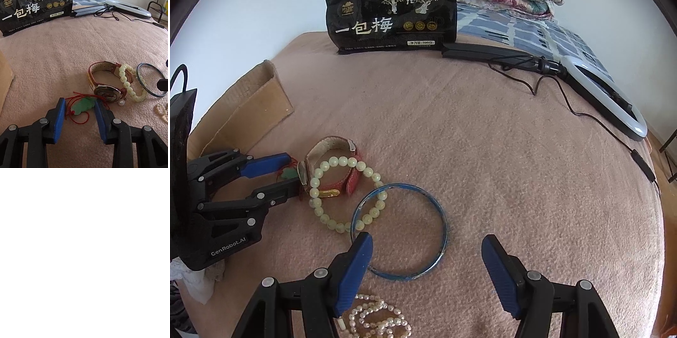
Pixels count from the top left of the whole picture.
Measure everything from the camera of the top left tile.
The longest visible dimension of the jade pendant at (x=83, y=107) is 0.033 meters.
